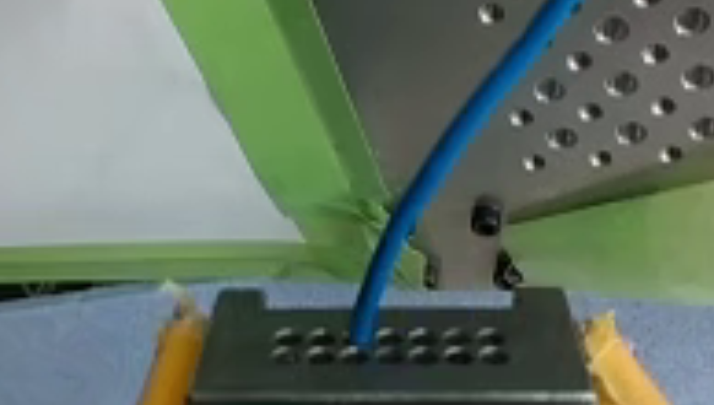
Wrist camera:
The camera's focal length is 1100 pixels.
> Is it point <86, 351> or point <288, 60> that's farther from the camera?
point <86, 351>
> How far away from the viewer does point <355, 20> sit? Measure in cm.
31.2
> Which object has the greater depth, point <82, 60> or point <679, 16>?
point <82, 60>
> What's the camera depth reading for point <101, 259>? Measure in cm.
44.4
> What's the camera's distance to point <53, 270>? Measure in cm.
45.8
